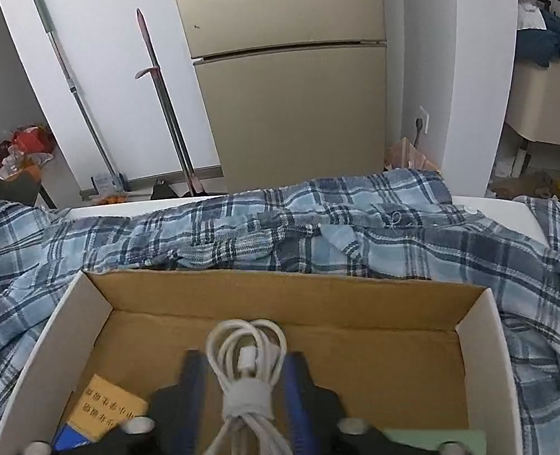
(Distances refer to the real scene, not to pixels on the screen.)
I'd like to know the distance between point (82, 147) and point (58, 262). 60.9 inches
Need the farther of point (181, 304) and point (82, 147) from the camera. point (82, 147)
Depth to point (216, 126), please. 38.2 inches
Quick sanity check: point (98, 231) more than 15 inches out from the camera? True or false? false
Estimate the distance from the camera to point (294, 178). 43.1 inches
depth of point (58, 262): 9.7 inches
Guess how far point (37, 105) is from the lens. 99.5 inches
